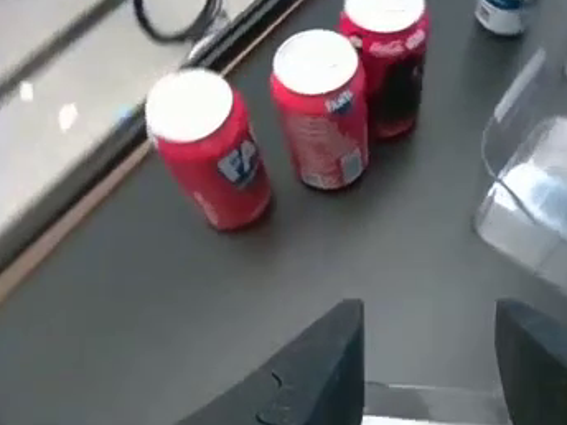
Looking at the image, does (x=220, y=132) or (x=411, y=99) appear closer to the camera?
(x=220, y=132)

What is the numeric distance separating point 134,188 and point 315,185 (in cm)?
15.6

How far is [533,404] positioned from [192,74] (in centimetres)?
32.5

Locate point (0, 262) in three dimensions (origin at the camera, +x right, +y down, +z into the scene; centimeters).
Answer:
(-21.6, 4.0, 45.8)

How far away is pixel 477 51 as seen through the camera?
1.643 feet

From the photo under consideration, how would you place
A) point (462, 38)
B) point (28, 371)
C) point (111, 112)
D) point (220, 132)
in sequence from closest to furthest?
point (220, 132), point (28, 371), point (462, 38), point (111, 112)

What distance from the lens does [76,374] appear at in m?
0.418

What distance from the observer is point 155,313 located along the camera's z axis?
1.412ft

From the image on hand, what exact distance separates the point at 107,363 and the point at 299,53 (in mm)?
264

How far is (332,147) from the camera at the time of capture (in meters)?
0.392

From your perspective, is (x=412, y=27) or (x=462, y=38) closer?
(x=412, y=27)

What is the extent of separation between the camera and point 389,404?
37.0 centimetres

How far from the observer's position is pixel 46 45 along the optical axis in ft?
6.174

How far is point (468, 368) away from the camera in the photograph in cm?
37.1

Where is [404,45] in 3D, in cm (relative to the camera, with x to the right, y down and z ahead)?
(8.6, -11.8, 37.2)

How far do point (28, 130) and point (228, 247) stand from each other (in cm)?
147.3

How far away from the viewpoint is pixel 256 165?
40.4 centimetres

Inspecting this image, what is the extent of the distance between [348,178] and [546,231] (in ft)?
0.552

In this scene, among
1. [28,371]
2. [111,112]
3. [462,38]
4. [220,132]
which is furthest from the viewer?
[111,112]

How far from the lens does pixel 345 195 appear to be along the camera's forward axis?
0.452 metres

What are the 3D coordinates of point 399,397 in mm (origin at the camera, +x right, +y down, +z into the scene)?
(83, 133, 370)

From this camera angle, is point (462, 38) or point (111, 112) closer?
point (462, 38)

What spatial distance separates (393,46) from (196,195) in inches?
6.88
